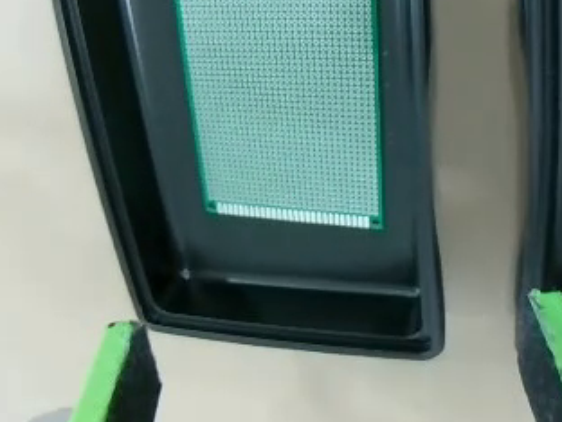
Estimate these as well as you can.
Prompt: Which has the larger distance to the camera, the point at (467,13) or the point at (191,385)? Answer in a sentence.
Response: Comparing the point at (467,13) with the point at (191,385), the object at greater depth is the point at (191,385).

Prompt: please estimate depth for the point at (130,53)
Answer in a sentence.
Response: The distance from the camera to the point at (130,53) is 25.8 cm.

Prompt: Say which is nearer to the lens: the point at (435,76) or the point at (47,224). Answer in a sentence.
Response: Weighing the point at (435,76) against the point at (47,224) for camera distance, the nearer is the point at (435,76).

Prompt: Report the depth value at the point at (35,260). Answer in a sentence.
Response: In camera coordinates, the point at (35,260) has a depth of 35.3 cm.

